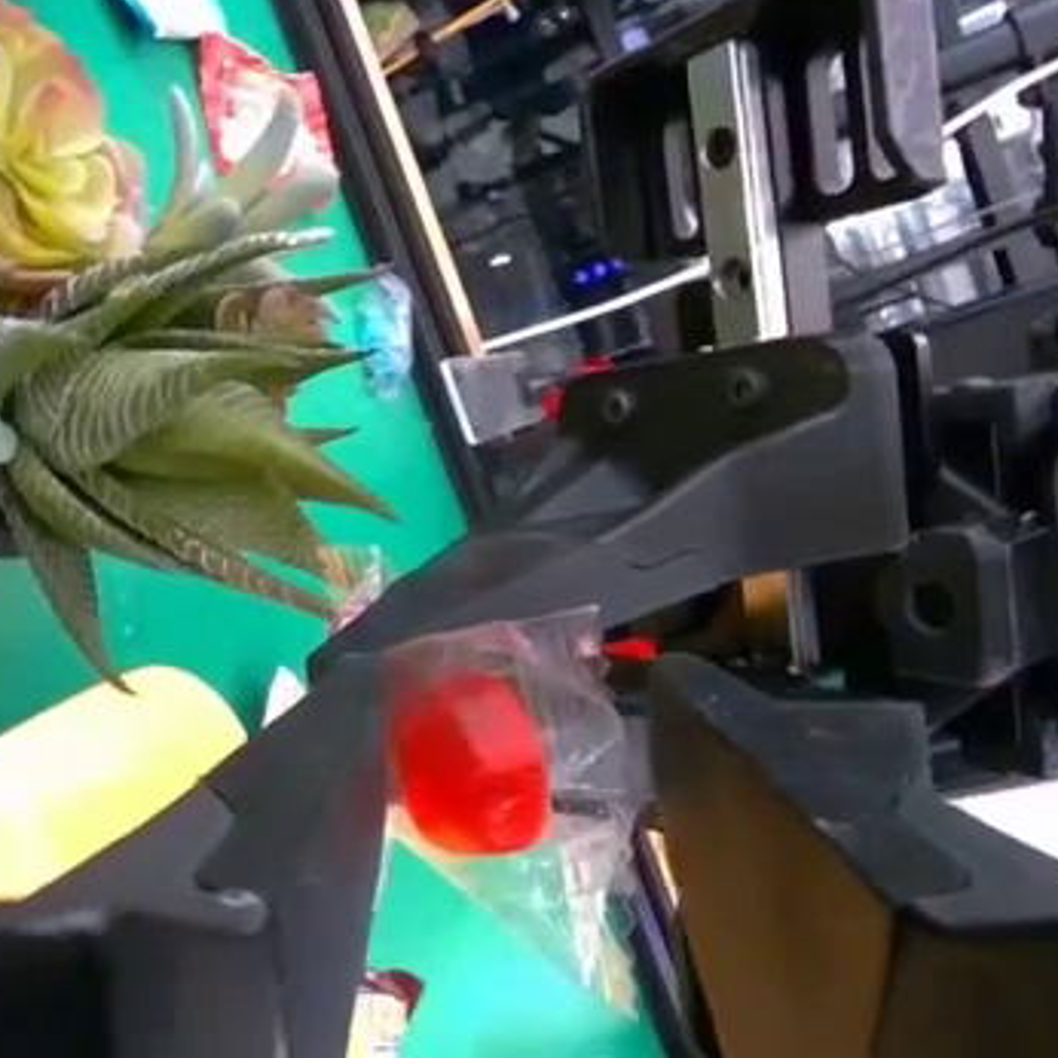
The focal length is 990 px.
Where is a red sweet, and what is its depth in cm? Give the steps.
Location: (466, 741)
Edges: (470, 674), (470, 854)
Apparent span = 854 - 674 = 180 px
True span ≈ 2.0 cm
Depth = focal length · true span / apparent span = 990 · 2.0 / 180 = 11.0 cm
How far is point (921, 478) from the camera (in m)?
0.145
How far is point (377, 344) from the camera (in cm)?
49.7
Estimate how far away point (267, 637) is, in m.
0.342
